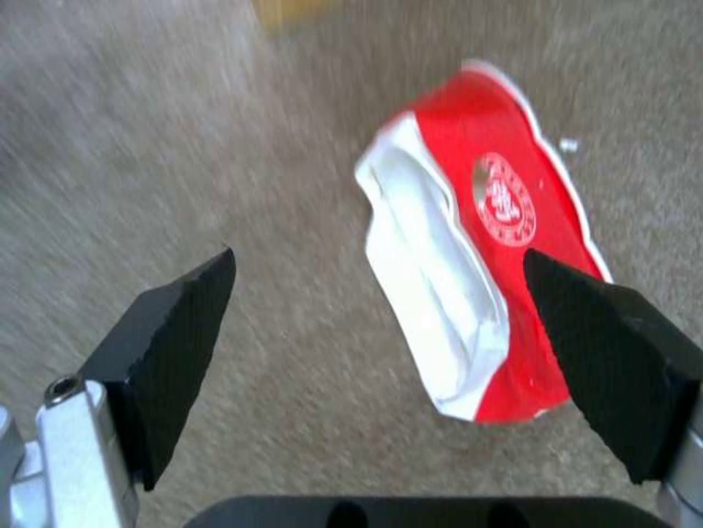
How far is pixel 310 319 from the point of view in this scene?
19.4 cm

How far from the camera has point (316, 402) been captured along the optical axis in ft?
0.605

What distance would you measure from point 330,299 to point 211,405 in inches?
2.91

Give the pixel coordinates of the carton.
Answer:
(477, 249)

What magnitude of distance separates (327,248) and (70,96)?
0.551 ft

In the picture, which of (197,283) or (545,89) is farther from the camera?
(545,89)

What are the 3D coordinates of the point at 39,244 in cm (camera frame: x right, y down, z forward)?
(-17.0, -0.8, 18.9)

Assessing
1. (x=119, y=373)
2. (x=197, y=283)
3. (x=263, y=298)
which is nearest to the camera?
(x=119, y=373)

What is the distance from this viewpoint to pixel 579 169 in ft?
0.753

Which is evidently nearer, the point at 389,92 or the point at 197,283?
the point at 197,283

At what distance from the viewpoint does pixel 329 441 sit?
0.593ft

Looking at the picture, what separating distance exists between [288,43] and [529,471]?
0.238 meters

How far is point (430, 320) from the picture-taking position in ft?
0.609

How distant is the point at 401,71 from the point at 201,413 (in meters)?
0.195

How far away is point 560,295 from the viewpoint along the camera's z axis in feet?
0.344

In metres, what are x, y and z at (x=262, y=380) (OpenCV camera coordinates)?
(-0.048, 0.046, 0.185)

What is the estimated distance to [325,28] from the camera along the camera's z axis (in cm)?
23.6

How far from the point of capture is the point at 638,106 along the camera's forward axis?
0.246 m
